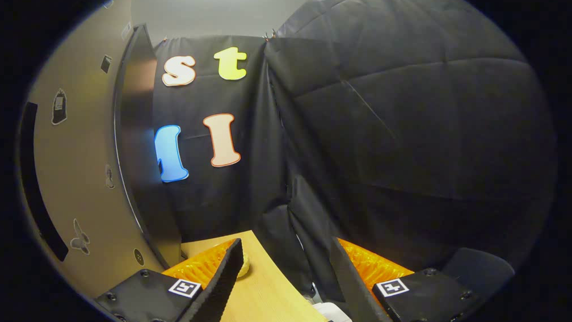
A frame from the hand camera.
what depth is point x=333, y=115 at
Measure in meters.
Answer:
The depth is 0.601 m.
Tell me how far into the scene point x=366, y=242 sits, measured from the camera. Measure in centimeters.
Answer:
That's 59.2 cm.
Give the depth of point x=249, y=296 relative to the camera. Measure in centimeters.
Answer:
About 38.5 cm from the camera.
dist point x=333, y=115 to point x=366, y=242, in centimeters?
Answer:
Approximately 55.6 cm.
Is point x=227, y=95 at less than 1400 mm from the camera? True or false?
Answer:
true
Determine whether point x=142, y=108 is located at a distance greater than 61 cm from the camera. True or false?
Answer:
false
